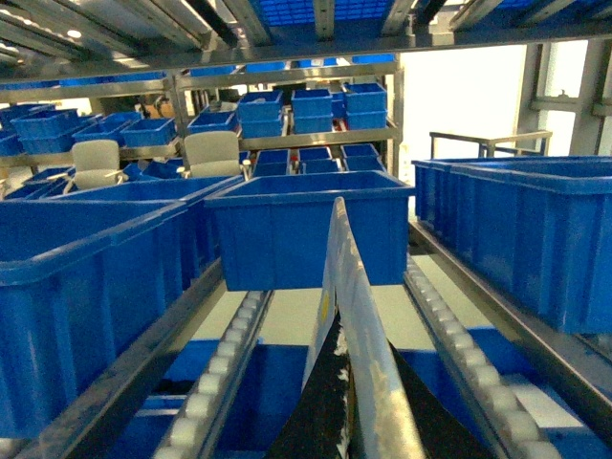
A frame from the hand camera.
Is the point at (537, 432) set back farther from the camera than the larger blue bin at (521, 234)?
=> no
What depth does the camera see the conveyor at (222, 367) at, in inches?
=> 17.8
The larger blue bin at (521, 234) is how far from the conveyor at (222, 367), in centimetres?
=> 39.9
